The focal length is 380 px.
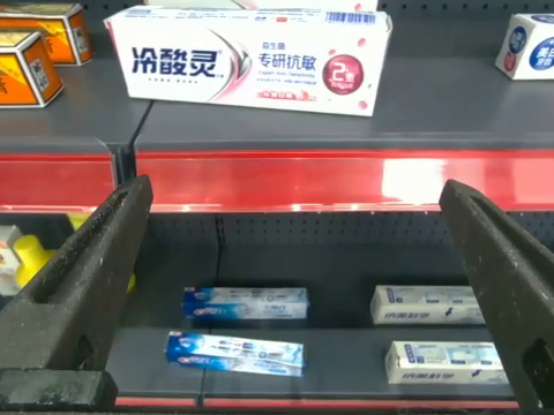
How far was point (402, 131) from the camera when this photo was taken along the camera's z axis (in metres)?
0.26

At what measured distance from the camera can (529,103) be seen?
29.6 centimetres

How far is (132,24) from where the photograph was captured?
26.1 cm

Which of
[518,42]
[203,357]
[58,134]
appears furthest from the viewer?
[203,357]

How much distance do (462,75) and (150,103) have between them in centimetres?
26.7

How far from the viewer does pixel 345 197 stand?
26.1 centimetres

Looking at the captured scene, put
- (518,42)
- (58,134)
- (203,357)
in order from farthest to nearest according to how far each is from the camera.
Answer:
(203,357)
(518,42)
(58,134)

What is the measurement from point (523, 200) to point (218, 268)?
55.2 cm

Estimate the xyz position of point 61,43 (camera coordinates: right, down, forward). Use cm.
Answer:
(-19.3, -14.8, 33.4)

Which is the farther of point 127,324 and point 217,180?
point 127,324

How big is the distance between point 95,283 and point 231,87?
0.720 ft

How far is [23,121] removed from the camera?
0.26 metres

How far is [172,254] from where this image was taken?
72.1 cm

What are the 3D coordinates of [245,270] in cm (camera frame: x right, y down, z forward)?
(-6.1, 12.1, 72.7)

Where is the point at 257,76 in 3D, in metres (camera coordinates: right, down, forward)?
(-0.013, -0.094, 0.270)

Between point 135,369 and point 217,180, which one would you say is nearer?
point 217,180

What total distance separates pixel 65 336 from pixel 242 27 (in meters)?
0.23

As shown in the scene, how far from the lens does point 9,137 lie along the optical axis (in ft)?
0.80

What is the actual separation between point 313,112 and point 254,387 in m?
0.43

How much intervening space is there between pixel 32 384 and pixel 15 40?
11.34 inches

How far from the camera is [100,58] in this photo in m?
0.36

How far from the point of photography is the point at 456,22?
46.4 cm
